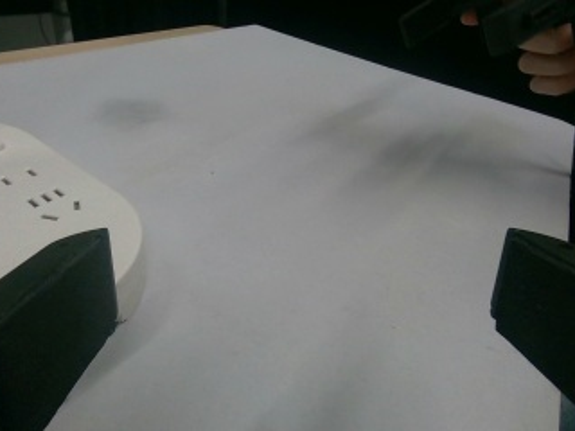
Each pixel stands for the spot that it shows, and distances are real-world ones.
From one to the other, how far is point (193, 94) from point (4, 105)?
162mm

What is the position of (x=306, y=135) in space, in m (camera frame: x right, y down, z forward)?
(0.017, -0.072, 0.354)

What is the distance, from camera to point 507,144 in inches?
16.44

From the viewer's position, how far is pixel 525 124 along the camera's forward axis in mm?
478

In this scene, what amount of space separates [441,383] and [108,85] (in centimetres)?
36.9

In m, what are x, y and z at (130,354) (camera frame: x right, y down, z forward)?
(-0.066, 0.058, 0.160)

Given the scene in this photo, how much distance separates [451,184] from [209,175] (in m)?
0.199

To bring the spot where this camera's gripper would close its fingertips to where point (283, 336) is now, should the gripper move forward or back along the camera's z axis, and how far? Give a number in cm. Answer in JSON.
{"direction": "forward", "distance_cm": 6.8}

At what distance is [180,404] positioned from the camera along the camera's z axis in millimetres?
148

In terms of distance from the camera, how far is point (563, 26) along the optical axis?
0.961ft

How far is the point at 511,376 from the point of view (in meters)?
0.188

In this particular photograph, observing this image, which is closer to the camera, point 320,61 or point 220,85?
point 220,85

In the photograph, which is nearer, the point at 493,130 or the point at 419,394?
the point at 419,394

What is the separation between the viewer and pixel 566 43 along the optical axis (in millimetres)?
300

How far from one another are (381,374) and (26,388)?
0.491 ft

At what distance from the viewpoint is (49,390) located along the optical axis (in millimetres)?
65

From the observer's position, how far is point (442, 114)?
1.497 feet

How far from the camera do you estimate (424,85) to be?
0.538m

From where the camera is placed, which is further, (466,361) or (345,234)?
(345,234)

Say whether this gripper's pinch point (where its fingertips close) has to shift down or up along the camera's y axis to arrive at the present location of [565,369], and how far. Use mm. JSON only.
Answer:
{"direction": "down", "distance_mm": 19}

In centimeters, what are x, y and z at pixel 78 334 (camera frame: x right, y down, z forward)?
(-4.0, 2.3, 7.2)

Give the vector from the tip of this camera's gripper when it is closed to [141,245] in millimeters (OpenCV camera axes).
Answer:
(-69, 6, 57)

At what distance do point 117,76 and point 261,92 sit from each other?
5.83 inches

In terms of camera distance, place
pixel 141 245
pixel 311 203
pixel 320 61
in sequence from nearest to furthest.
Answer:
pixel 141 245 → pixel 311 203 → pixel 320 61

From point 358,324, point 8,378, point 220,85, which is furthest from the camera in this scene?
point 220,85

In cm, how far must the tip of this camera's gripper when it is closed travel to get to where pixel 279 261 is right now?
10.9

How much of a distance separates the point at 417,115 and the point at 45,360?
0.440 m
